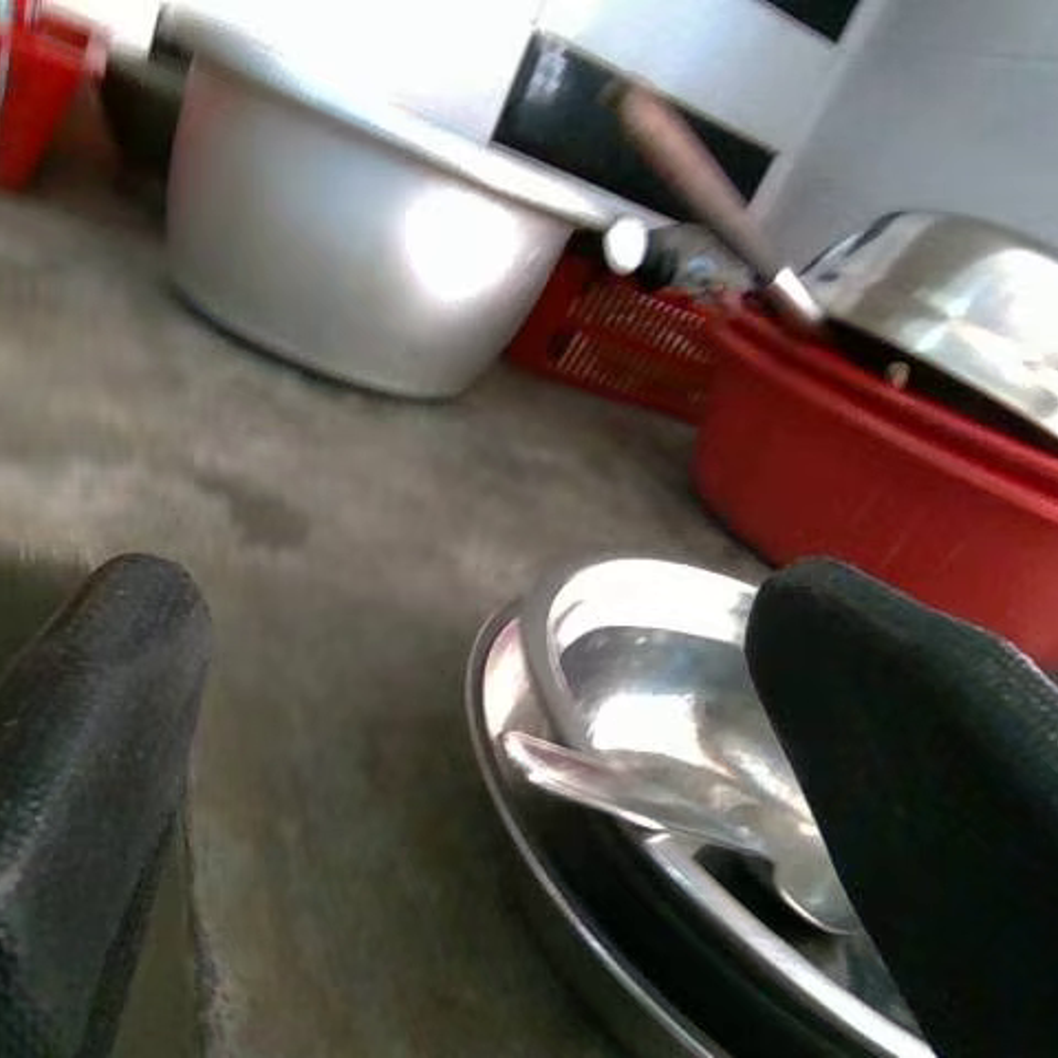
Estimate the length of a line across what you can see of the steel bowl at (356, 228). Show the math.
Real size: about 12.5 cm
Edges: (297, 363), (408, 113)
Size in the image = sqrt((408 - 297)^2 + (363 - 113)^2) = 274 px
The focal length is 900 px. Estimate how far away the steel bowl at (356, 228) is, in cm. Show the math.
Distance = focal length * real size / size in the image = 900 * 12.5 / 274 = 41.1 cm
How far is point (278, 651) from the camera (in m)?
0.238
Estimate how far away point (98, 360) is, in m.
0.356
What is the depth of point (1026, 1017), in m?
0.063
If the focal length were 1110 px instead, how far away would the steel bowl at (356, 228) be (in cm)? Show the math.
Distance = focal length * real size / size in the image = 1110 * 12.5 / 274 = 50.6 cm
